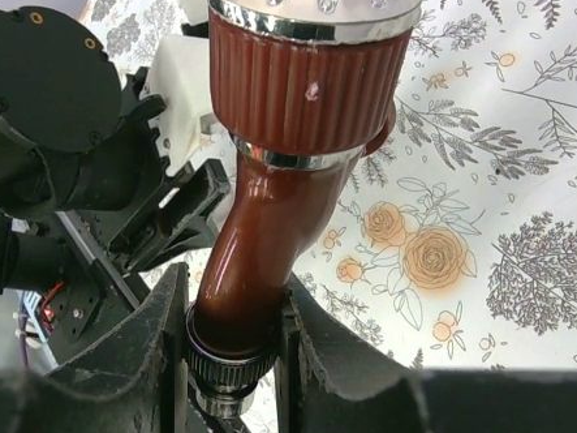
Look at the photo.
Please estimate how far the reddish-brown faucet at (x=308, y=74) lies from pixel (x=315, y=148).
1.5 cm
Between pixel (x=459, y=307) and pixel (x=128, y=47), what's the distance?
47.5 cm
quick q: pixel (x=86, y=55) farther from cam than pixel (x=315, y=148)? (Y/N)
Y
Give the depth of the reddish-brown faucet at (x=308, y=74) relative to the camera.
8.6 cm
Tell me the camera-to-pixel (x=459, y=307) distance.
30.4 cm
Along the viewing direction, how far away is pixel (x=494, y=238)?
30.1 cm
